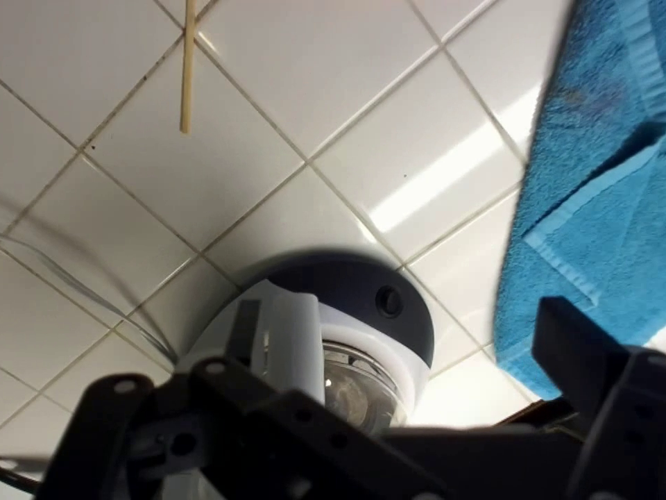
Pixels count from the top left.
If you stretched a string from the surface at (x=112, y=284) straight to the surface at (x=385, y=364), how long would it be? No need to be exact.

Approximately 9 in.

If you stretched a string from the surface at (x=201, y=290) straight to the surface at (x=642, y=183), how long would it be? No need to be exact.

Approximately 13 in.

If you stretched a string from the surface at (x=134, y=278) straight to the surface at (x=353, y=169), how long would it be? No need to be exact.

Approximately 8 in.

